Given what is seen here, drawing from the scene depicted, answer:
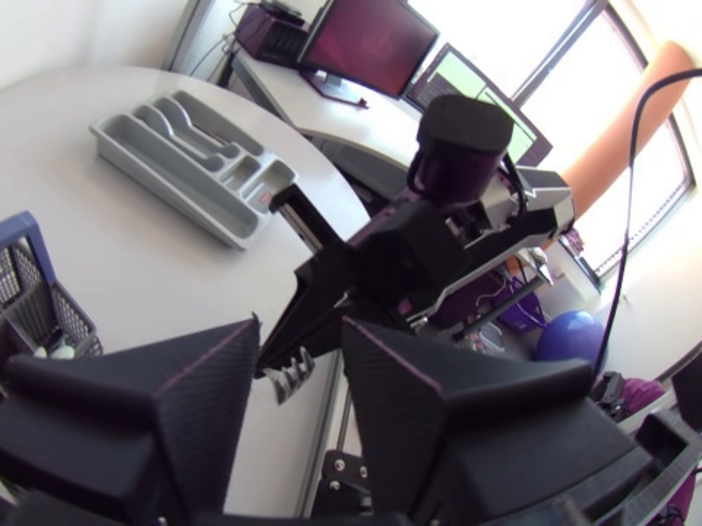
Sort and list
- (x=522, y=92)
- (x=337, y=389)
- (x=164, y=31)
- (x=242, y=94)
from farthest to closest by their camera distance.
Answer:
(x=522, y=92), (x=242, y=94), (x=164, y=31), (x=337, y=389)

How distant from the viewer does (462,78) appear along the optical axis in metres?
1.481

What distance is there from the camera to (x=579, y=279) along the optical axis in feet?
9.344

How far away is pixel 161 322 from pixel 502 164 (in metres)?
0.414

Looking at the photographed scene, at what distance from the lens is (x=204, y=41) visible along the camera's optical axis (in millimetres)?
1147

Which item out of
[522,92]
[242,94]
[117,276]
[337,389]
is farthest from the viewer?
[522,92]

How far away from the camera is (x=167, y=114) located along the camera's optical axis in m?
0.573

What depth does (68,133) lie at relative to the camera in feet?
1.351

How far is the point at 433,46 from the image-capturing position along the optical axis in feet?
4.495

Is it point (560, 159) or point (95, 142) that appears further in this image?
point (560, 159)

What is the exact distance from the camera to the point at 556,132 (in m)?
2.084

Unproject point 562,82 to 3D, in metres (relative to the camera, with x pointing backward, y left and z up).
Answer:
(-1.846, -1.657, 1.275)

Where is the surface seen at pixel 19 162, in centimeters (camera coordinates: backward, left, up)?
(-31.7, 53.4, 15.6)

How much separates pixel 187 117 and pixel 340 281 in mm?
596

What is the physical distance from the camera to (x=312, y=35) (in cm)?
97.4

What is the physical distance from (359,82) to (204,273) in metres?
1.205

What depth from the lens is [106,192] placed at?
41.4 cm

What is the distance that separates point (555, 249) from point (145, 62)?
10.975ft

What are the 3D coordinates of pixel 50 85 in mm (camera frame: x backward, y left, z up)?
(-430, 662, 397)

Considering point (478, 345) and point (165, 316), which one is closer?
point (165, 316)

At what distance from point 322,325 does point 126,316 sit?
0.982 ft

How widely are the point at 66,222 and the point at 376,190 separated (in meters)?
2.148

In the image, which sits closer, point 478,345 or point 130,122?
point 130,122
